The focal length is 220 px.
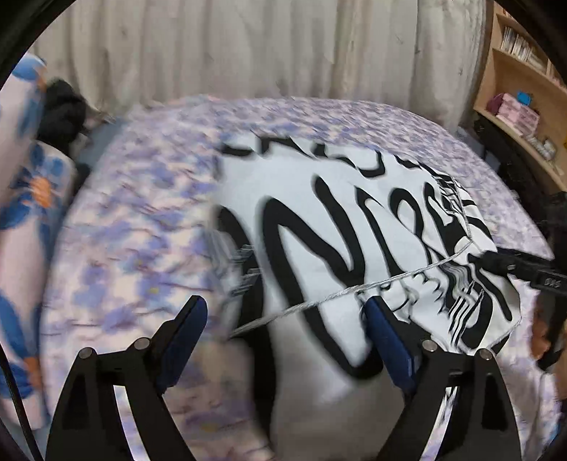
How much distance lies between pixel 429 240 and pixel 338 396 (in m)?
0.17

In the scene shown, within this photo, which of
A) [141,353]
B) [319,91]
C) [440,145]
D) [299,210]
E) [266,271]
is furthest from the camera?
[319,91]

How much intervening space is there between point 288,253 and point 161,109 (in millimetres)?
864

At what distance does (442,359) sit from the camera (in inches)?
2.09

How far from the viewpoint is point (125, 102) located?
63.1cm

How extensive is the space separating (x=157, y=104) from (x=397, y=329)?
1034 mm

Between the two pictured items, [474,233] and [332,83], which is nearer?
[474,233]

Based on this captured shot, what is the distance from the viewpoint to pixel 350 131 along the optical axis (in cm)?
60.2

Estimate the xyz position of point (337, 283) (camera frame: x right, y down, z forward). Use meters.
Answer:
(0.029, 0.028, 0.117)

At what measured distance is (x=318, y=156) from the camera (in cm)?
18.7

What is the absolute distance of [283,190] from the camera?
150mm

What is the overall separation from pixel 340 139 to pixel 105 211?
1.890ft

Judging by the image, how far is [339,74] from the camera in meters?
0.86

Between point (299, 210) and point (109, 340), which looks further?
point (109, 340)

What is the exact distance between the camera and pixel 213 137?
504 millimetres

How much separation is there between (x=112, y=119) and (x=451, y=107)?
167.4 centimetres

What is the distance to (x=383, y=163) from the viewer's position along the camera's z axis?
0.744 ft

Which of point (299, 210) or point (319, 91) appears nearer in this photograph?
point (299, 210)

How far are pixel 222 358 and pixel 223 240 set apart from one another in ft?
0.50

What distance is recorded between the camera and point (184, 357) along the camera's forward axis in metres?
0.07

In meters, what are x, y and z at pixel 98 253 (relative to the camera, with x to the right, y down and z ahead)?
(-0.296, 0.033, 0.264)

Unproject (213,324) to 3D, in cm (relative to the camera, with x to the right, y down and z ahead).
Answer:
(-8.0, 10.7, 23.0)

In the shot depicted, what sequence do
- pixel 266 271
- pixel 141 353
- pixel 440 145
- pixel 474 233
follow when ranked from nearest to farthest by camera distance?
pixel 141 353
pixel 266 271
pixel 474 233
pixel 440 145
